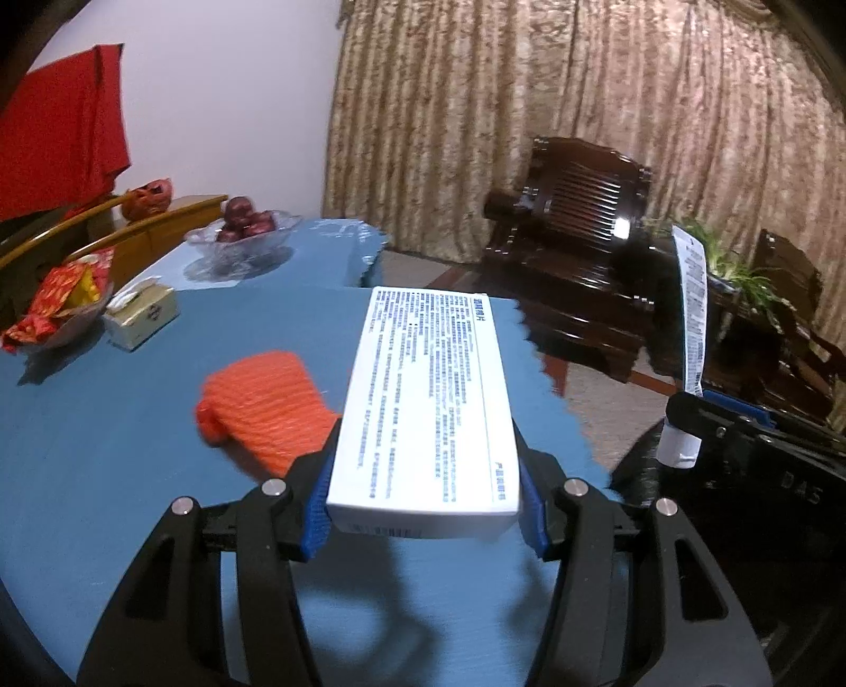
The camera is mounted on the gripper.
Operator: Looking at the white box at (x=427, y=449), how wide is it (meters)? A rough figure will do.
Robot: 0.05 metres.
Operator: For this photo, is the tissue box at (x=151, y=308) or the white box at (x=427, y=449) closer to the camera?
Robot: The white box.
